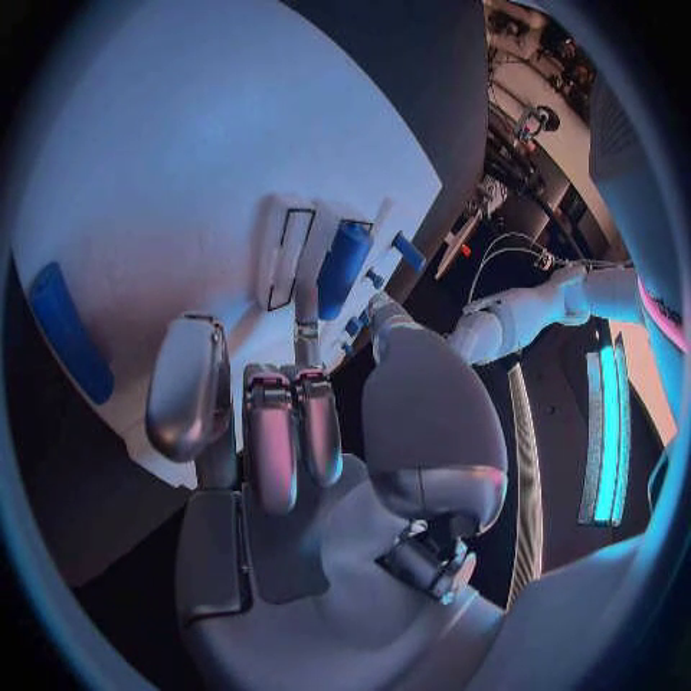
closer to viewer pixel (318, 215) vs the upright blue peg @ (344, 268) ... pixel (318, 215)
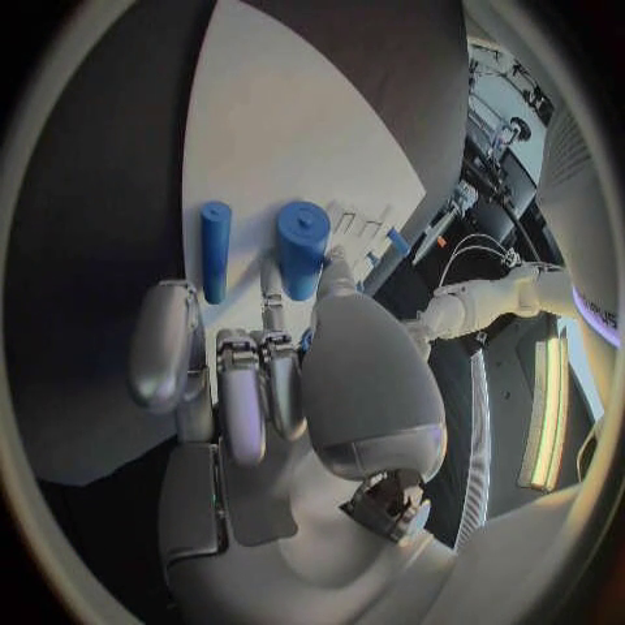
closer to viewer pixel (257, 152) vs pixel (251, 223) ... pixel (257, 152)
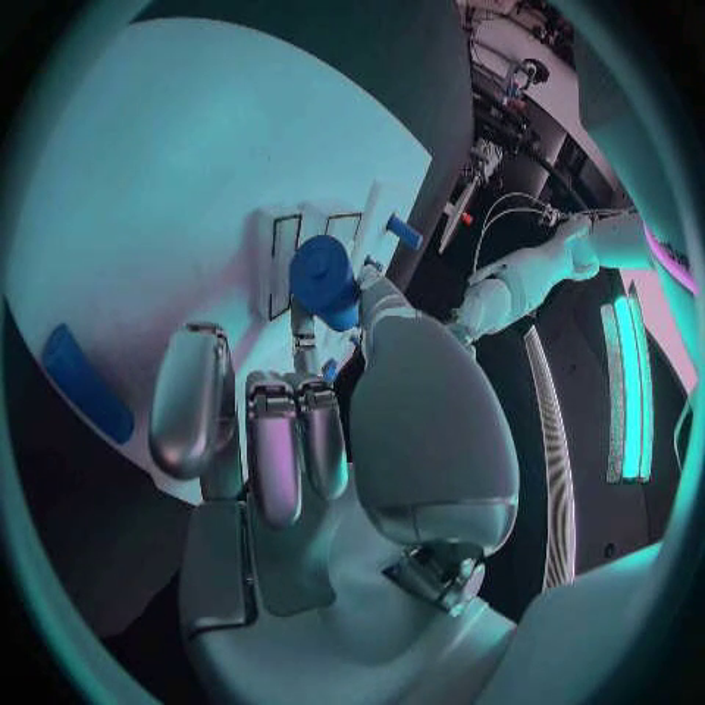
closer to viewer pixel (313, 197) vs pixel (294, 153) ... pixel (294, 153)
